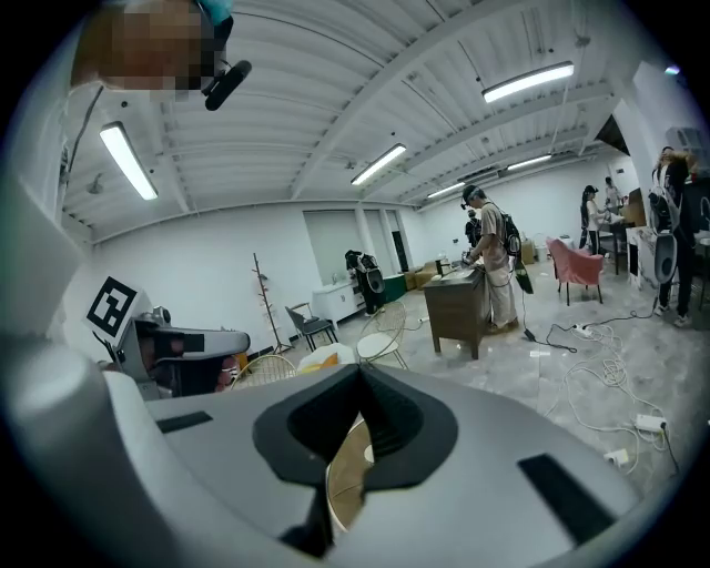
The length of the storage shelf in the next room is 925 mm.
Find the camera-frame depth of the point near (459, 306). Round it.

1.3 m

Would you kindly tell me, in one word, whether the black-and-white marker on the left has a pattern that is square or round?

Square

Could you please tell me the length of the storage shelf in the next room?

The storage shelf in the next room is 925 mm long.

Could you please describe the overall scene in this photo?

The photo shows a large, bright room with white walls, a ribbed white ceiling and long ceiling lights, seen over a grey and black gripper. Several people are standing around the room, some of them wearing backpack-like gear and working at tables. There are also assorted chairs, a coat stand, and cables lying across the shiny grey floor.

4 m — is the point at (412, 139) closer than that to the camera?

yes

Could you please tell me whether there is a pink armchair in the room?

Yes, there is a pink armchair on the right side of the room.

